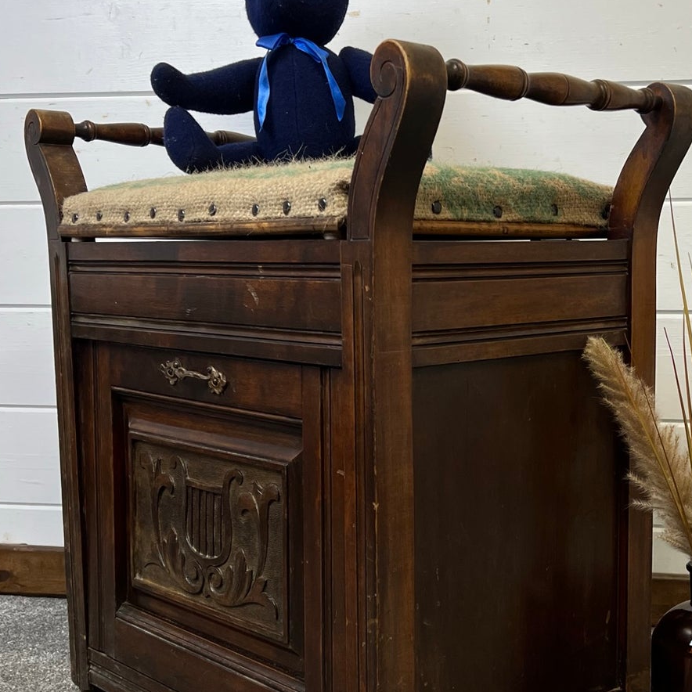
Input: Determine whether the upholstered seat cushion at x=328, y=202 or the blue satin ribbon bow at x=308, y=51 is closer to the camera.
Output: The upholstered seat cushion
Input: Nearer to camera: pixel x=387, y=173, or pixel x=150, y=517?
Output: Pixel x=387, y=173
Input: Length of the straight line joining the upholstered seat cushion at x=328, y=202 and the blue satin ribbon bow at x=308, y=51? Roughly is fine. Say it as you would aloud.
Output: Thirty centimetres
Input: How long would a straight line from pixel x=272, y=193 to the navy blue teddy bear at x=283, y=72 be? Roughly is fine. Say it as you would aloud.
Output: Twenty-four centimetres
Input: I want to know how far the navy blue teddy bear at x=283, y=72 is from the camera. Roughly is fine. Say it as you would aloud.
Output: One hundred thirty-seven centimetres
